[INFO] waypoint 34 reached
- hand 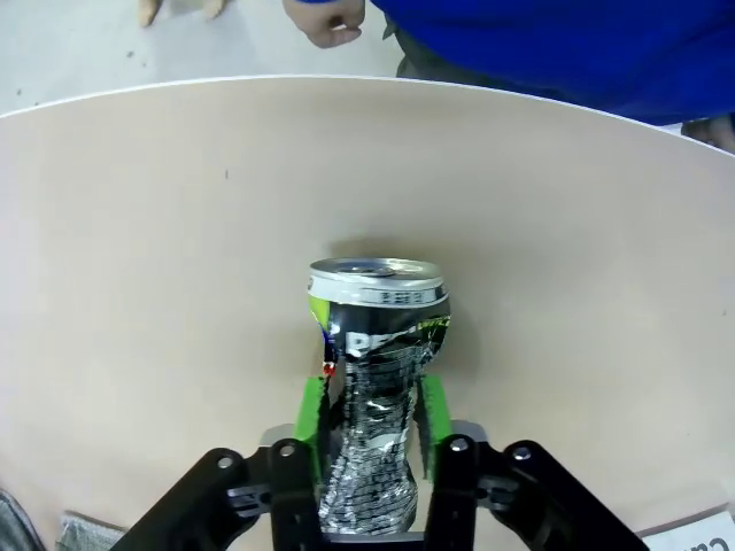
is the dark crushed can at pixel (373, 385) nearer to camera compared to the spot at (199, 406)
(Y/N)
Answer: Y.
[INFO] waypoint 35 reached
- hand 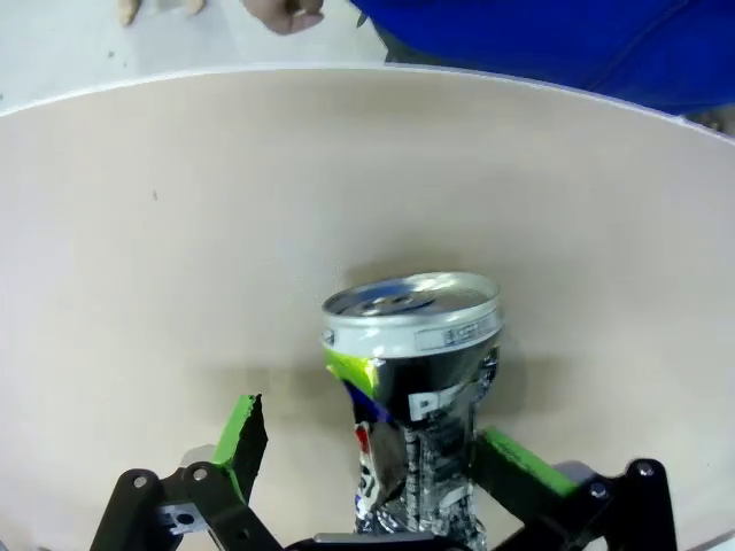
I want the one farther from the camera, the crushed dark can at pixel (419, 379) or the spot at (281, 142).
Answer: The spot at (281, 142).
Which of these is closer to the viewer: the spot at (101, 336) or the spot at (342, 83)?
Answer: The spot at (342, 83).
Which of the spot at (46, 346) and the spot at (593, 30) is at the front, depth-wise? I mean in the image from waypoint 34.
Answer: The spot at (593, 30).
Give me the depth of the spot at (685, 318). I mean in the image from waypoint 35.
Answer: 15.7 centimetres.
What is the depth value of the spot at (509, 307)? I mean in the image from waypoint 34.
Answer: 19.7 centimetres.
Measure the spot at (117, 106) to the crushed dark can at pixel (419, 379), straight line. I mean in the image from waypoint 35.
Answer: 16.0 centimetres.
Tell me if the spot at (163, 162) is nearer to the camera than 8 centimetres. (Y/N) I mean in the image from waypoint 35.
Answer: N.
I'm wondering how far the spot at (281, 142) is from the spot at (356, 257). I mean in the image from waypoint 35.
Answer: 5.1 centimetres.
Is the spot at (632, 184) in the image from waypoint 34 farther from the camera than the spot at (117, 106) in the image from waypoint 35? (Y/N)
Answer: Y.
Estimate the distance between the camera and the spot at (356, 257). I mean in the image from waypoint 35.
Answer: 15.4 centimetres.
